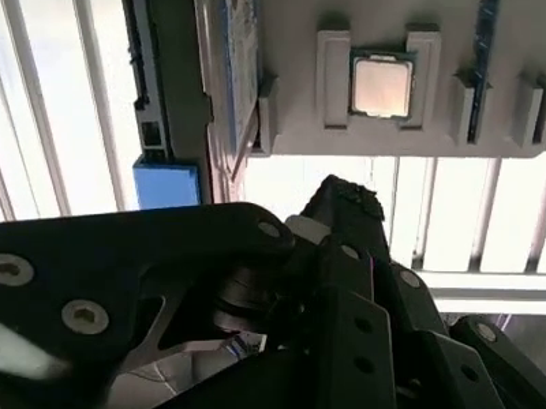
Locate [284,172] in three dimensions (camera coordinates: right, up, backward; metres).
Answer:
(0.008, 0.020, -0.347)

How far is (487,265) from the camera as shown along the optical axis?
366mm

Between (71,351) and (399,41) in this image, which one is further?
(399,41)

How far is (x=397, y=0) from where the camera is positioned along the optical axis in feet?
0.932

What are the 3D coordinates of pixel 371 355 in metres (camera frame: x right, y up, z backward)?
(0.016, -0.024, -0.085)

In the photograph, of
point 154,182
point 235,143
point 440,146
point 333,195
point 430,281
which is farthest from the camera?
point 430,281

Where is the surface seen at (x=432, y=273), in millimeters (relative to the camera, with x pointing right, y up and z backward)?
(112, -49, -373)

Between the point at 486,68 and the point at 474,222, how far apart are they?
0.115 m

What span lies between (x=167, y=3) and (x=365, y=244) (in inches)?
3.40

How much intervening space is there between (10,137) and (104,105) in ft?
0.218

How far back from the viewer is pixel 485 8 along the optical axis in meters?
0.273

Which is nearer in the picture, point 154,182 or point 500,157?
point 154,182

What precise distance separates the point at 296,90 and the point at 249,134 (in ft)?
0.229

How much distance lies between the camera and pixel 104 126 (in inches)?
13.57

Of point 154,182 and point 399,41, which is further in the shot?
point 399,41

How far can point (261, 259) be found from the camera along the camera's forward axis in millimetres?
105

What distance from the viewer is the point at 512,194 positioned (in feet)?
1.116

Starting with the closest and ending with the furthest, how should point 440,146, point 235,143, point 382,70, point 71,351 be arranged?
point 71,351 < point 235,143 < point 382,70 < point 440,146

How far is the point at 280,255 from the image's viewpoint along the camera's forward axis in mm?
107

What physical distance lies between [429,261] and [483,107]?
0.410 feet

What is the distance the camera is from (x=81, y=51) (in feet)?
1.061

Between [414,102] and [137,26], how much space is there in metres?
0.182

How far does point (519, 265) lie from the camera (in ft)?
1.192
